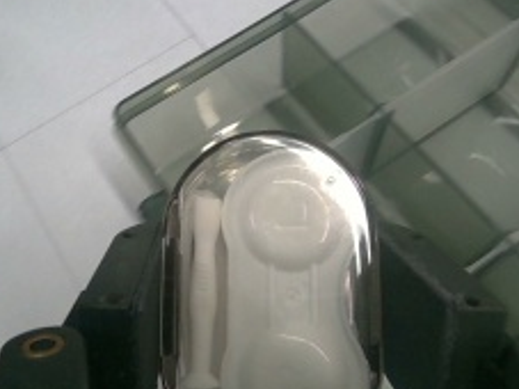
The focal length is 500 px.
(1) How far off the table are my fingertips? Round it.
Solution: 2in.
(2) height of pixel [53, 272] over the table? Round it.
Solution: 0in.
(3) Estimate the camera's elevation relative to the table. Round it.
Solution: 6in.
